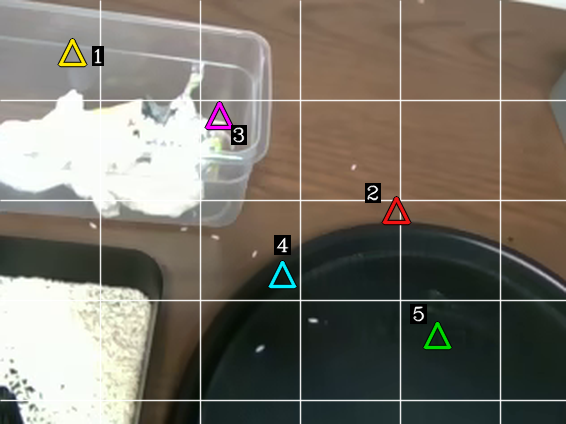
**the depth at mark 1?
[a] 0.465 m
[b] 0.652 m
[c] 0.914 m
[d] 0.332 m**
[a]

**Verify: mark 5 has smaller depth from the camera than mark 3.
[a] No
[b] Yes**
[b]

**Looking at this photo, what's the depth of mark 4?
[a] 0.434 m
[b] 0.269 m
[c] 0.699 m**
[a]

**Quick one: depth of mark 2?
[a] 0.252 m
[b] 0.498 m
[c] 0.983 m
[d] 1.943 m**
[b]

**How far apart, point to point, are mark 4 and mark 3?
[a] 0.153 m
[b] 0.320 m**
[a]

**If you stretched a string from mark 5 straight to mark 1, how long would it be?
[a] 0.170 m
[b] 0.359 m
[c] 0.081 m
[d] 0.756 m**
[b]

